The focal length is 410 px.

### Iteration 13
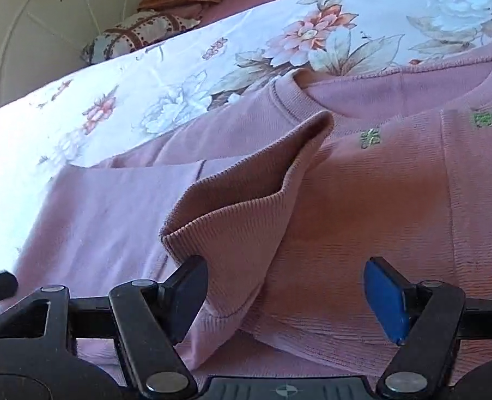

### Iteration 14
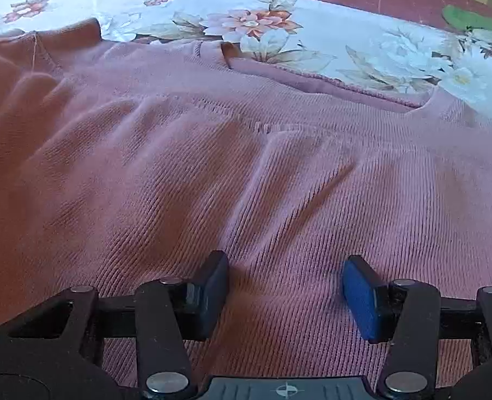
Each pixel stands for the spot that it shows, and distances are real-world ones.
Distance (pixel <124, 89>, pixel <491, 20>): 156 cm
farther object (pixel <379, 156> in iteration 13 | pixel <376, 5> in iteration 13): Pixel <376, 5> in iteration 13
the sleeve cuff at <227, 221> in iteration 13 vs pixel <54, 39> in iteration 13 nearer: The sleeve cuff at <227, 221> in iteration 13
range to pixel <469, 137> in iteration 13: 20 cm
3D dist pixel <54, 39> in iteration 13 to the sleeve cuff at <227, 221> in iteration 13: 150 cm
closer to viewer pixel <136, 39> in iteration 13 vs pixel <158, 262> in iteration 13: Pixel <158, 262> in iteration 13
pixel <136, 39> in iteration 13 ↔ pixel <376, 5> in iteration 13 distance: 114 cm
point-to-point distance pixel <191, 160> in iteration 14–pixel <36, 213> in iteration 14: 8 cm
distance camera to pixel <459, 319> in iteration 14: 8 cm
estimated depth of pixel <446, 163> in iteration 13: 19 cm
